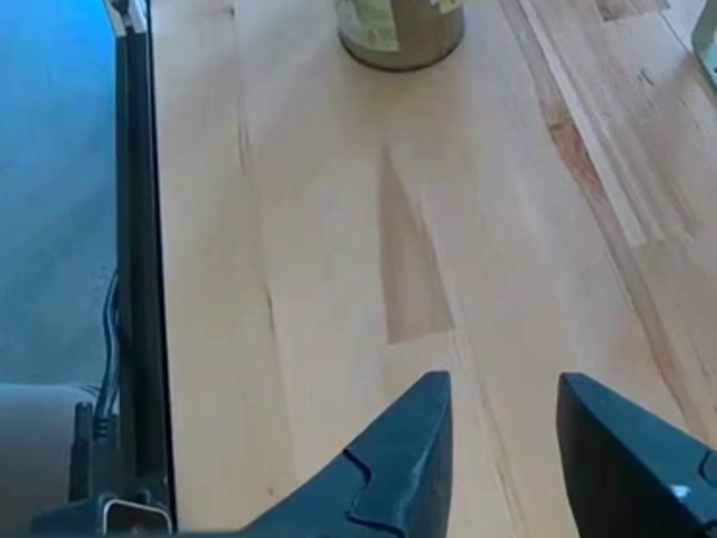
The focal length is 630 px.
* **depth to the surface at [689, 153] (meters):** 0.314
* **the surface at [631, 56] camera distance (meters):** 0.352
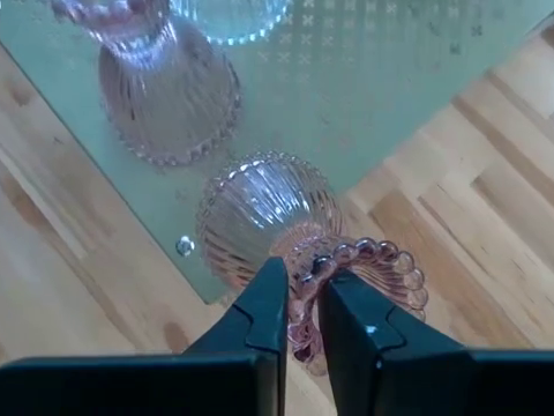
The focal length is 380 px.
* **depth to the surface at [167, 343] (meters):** 0.320
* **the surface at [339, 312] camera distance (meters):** 0.076
